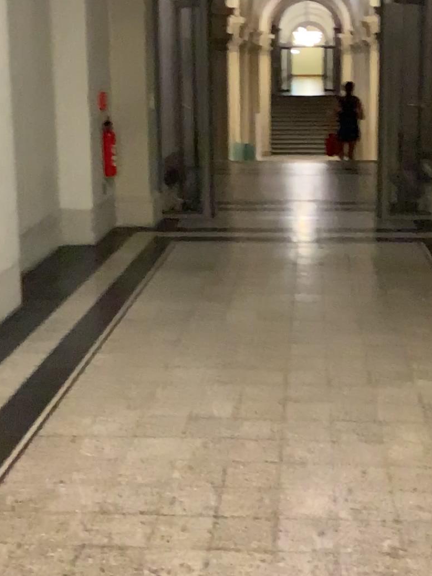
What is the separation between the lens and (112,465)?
11.2 ft

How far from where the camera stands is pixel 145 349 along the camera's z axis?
15.4ft

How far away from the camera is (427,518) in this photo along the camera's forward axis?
2.99 m

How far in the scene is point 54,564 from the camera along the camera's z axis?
2796 mm

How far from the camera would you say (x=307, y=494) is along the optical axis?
318cm

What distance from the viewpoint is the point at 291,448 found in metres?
3.53

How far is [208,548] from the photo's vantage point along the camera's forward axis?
2.87 m

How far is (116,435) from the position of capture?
367 cm
